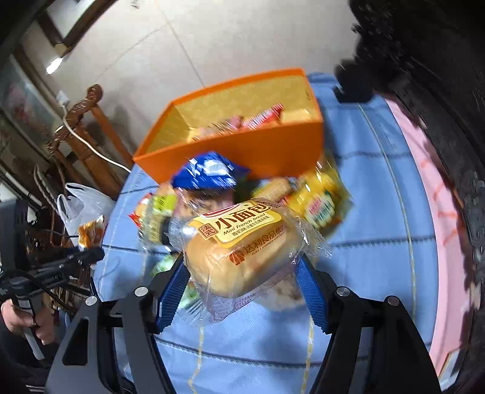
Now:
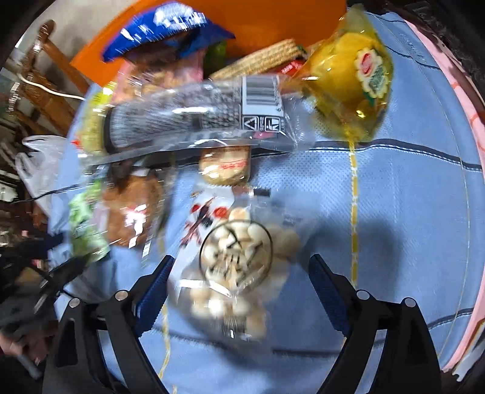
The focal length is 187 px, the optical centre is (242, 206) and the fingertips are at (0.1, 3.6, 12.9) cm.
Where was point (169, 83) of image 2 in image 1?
[214, 208]
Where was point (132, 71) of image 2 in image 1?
[189, 195]
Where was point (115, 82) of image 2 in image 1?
[175, 194]
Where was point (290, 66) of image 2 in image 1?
[284, 201]
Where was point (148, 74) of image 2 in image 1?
[201, 201]
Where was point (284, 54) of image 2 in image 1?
[281, 190]
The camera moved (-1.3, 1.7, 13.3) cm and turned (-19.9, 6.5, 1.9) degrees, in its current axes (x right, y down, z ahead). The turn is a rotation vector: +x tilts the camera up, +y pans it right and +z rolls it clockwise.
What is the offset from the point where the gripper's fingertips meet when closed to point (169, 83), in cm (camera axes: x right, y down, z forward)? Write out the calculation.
In image 1: (214, 208)
Lens distortion: too large to triangulate
Estimated depth ≈ 11.7 cm
Right of the camera ≈ -5.9 cm
Down from the camera ≈ -9.9 cm
Offset = (right, down, depth) - fingertips = (-5.9, -9.9, 11.7) - (0.1, 3.6, 12.9) = (-6.0, -13.5, -1.2) cm
Between the fingers? no
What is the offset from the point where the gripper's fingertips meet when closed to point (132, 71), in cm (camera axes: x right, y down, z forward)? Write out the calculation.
In image 1: (189, 195)
Lens distortion: too large to triangulate
Estimated depth ≈ 11.6 cm
Right of the camera ≈ -10.4 cm
Down from the camera ≈ -12.6 cm
Offset = (right, down, depth) - fingertips = (-10.4, -12.6, 11.6) - (0.1, 3.6, 12.9) = (-10.5, -16.2, -1.3) cm
Between the fingers? no
